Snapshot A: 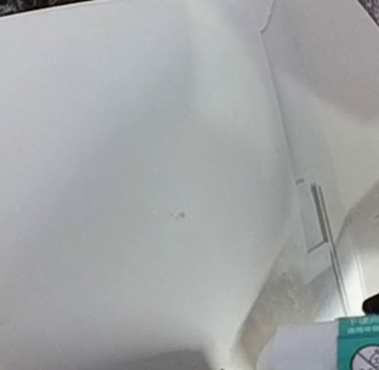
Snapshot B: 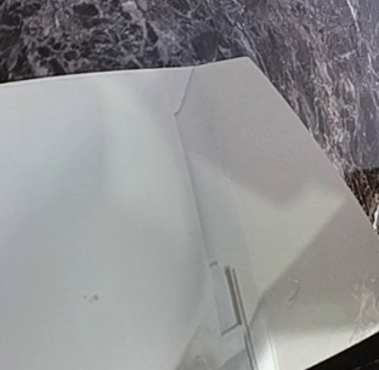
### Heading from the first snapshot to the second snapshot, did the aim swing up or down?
Up.

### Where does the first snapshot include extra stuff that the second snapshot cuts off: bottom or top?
Bottom.

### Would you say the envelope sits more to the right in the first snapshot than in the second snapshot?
Yes.

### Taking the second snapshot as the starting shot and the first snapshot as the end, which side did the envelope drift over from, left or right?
Left.

